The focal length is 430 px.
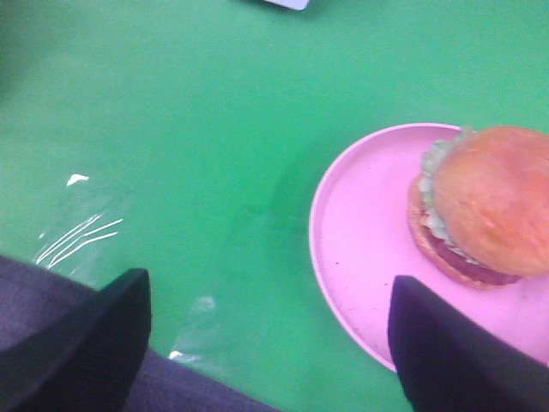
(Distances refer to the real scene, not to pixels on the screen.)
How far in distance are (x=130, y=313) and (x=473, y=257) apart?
0.23m

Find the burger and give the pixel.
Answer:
(489, 202)

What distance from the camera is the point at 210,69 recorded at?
0.41 meters

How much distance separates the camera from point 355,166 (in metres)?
0.36

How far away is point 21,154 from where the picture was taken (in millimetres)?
370

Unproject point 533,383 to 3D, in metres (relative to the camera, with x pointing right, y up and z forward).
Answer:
(0.043, -0.032, 0.071)

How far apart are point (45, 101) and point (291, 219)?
0.816 ft

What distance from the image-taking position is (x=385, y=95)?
15.95 inches

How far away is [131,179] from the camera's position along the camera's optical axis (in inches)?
14.23

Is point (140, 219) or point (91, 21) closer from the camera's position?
point (140, 219)

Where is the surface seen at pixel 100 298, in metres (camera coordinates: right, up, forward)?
(-0.038, -0.024, 0.095)

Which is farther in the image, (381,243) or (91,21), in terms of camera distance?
(91,21)

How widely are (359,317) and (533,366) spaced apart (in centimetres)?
24.3

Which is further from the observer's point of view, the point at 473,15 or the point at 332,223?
the point at 473,15

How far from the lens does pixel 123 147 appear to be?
0.38 m

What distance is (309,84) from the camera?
409 millimetres

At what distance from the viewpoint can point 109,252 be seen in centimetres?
33.5

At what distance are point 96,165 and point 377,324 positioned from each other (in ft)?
0.85
